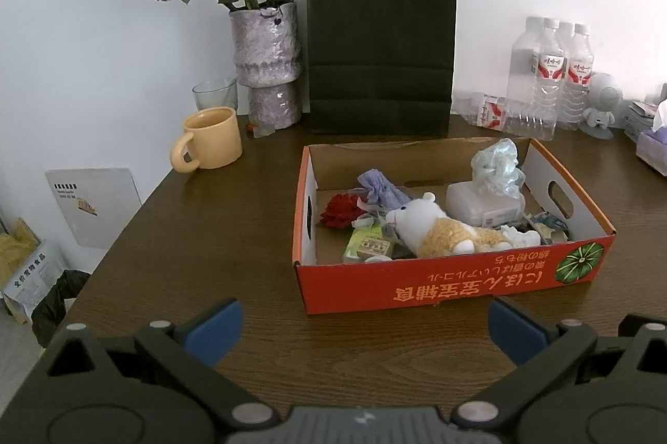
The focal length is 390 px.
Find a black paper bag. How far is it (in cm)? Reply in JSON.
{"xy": [382, 21], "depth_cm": 59.7}
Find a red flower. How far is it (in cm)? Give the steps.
Position in the image: (342, 210)
Edge pixels: (325, 226), (357, 196)
Size in the image = √((357 - 325)² + (226 - 196)²) = 44 px
True size ≈ 5.3 cm
Depth = focal length · true size / size in the image = 390 · 5.3 / 44 = 47.0 cm
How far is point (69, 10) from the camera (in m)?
0.68
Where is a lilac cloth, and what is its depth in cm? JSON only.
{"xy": [382, 189], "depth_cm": 49.8}
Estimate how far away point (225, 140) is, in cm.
60.4
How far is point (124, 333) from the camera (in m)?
0.34
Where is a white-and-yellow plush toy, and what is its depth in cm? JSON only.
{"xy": [422, 224], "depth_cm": 38.3}
